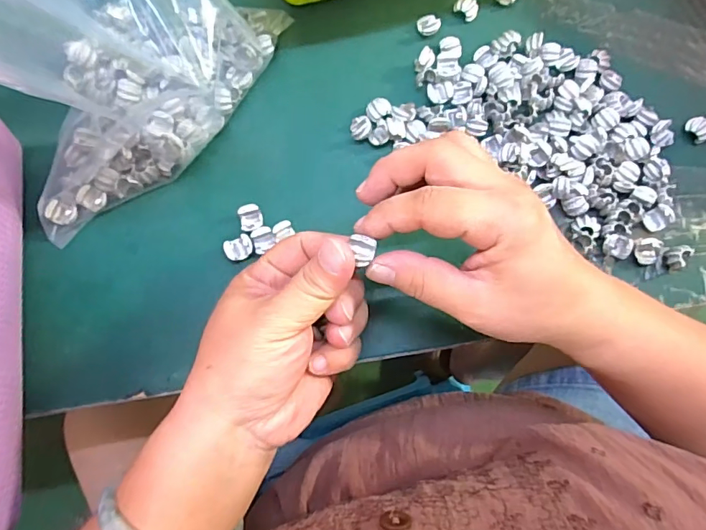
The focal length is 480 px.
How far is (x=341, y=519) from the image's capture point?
0.198 metres

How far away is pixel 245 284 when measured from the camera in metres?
0.241

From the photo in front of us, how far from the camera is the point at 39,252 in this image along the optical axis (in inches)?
12.45

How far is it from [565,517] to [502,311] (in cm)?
8.1

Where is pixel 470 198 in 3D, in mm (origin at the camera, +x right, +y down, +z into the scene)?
(50, -28, 203)

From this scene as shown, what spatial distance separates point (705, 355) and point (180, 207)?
12.14 inches

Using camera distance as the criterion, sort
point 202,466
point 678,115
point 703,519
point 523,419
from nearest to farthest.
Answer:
point 703,519 → point 202,466 → point 523,419 → point 678,115

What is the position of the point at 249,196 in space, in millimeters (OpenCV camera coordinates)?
(-67, -45, 317)

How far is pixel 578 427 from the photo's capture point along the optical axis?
0.223 m

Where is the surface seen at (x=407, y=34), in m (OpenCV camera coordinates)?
(0.039, -0.166, 0.342)

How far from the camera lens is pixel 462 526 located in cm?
18.0

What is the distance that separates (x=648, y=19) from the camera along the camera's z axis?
1.107ft

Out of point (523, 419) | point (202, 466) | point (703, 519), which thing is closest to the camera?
point (703, 519)

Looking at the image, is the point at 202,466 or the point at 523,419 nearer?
the point at 202,466

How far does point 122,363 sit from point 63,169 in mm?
131

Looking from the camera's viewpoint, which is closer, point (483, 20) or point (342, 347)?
point (342, 347)

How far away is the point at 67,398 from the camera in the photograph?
0.978ft

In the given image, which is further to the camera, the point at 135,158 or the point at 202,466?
the point at 135,158

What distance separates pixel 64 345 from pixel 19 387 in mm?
32

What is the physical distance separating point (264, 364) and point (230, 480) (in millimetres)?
60

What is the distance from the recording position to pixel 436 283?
21.8cm

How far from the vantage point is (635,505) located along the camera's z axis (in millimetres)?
169

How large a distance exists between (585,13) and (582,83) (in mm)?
66
